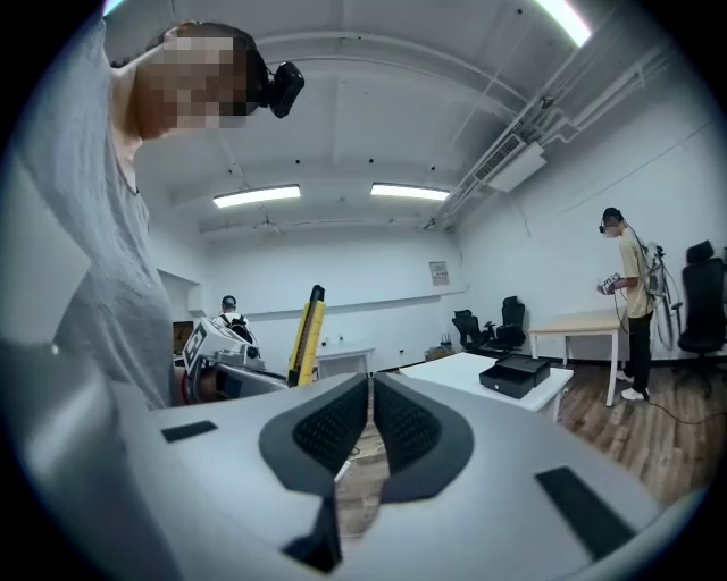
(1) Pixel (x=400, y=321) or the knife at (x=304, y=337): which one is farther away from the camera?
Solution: pixel (x=400, y=321)
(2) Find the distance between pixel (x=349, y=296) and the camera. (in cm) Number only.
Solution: 326
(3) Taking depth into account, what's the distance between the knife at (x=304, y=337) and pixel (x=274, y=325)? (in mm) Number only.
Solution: 3333
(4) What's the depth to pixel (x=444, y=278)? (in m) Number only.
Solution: 3.66
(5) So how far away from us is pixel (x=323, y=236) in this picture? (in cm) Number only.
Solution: 335
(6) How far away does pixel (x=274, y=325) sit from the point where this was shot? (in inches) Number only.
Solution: 117
